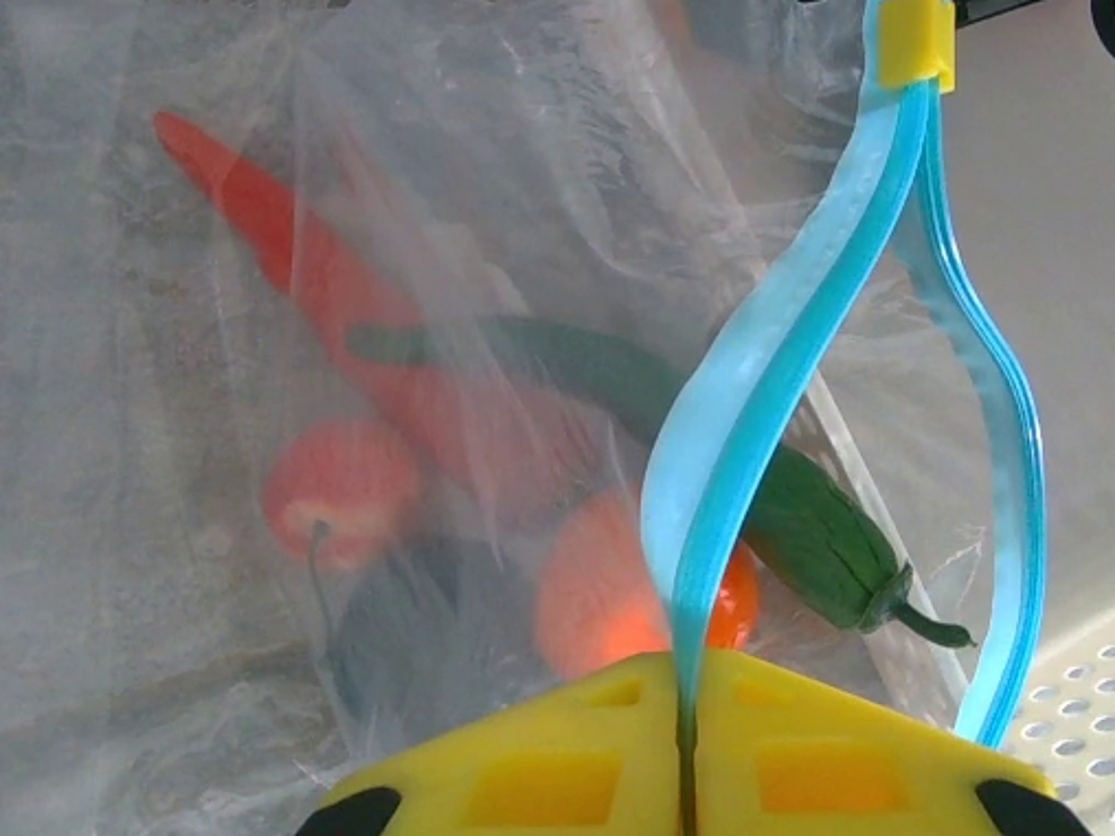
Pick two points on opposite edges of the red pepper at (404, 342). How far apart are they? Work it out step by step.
True size ≈ 18.2 cm
Edge pixels: (159, 115), (566, 493)
Size in the image = √((566 − 159)² + (493 − 115)²) = 555 px
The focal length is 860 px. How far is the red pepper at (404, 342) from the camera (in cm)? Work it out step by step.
Distance from the camera = focal length × true size ÷ size in the image = 860 × 18.2 ÷ 555 = 28.2 cm
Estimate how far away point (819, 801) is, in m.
0.07
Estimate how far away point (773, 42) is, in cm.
24.5
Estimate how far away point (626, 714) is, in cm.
7.4
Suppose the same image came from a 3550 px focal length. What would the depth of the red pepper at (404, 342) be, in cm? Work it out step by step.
Distance from the camera = focal length × true size ÷ size in the image = 3550 × 18.2 ÷ 555 = 116.4 cm
